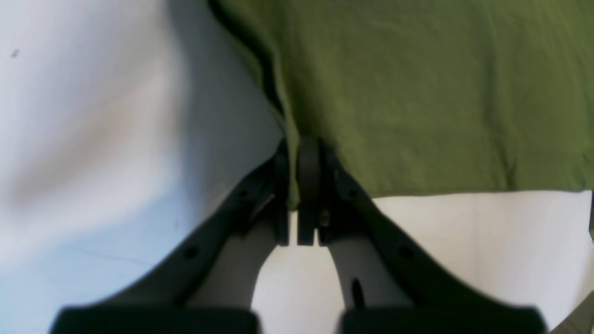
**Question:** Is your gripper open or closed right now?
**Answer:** My gripper is closed, with its fingertips together.

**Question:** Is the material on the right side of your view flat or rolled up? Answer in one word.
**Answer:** Flat

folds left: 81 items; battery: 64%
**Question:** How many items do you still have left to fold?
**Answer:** I have 81 items left to fold.

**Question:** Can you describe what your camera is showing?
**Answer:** An olive-green piece of fabric is on a white surface, with my black gripper fingers in front of it.

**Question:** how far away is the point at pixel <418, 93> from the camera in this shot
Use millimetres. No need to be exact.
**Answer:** 144

